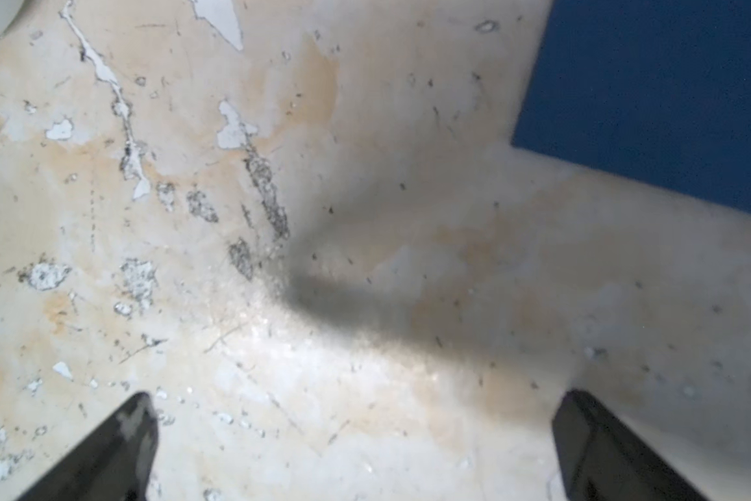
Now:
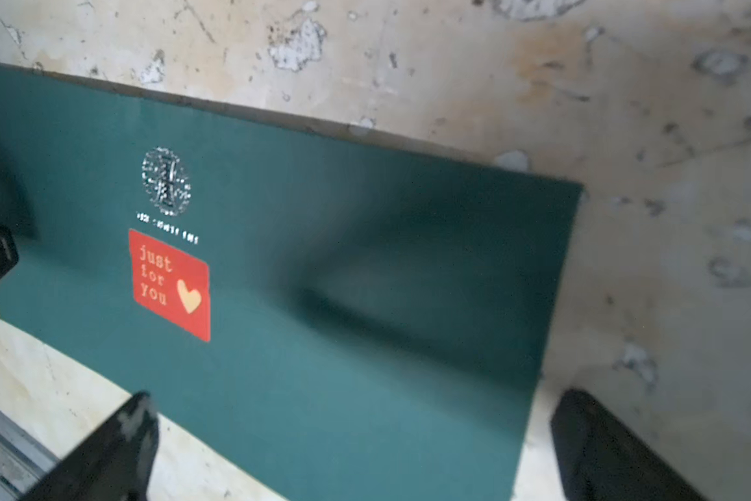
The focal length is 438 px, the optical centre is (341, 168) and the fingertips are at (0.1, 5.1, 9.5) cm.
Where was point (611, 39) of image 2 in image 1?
[80, 298]
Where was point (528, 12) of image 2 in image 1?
[44, 285]
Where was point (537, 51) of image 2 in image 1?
[53, 305]
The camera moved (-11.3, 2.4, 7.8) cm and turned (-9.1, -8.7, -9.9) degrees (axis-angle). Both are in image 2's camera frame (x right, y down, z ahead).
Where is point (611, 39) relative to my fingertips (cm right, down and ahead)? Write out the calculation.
Match in image 1: (80, 298)
Lens distortion: small
Corrected for the turn = (80, 298) rotated by (9.1, 8.7, 9.9) degrees = (158, 182)
Shift in x = 158 - 611 = -453 px
Pixels from centre = 158 - 341 = -183 px
Depth = (focal length * move right - pixels from centre * move ahead) / shift = (438 * (-11.3) - (-183) * 7.8) / (-453) = (-4949.4 - (-1427.4)) / (-453) = -3522 / (-453) = 7.8 cm
Right of the camera: about 4.8 cm
Down from the camera: about -2.1 cm
Offset = (right, down, depth) - fingertips = (4.8, -2.1, 7.8) - (0.1, 5.1, 9.5) = (4.7, -7.2, -1.7) cm
Between the fingers? no
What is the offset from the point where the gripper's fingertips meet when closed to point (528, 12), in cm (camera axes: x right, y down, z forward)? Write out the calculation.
Match in image 1: (44, 285)
Lens distortion: small
Corrected for the turn = (44, 285) rotated by (9.1, 8.7, 9.9) degrees = (129, 165)
Shift in x = 129 - 528 = -399 px
Pixels from centre = 129 - 341 = -212 px
Depth = (focal length * move right - pixels from centre * move ahead) / shift = (438 * (-11.3) - (-212) * 7.8) / (-399) = (-4949.4 - (-1653.6)) / (-399) = -3295.8 / (-399) = 8.3 cm
Right of the camera: about 3.5 cm
Down from the camera: about -2.7 cm
Offset = (right, down, depth) - fingertips = (3.5, -2.7, 8.3) - (0.1, 5.1, 9.5) = (3.4, -7.8, -1.2) cm
Between the fingers? no
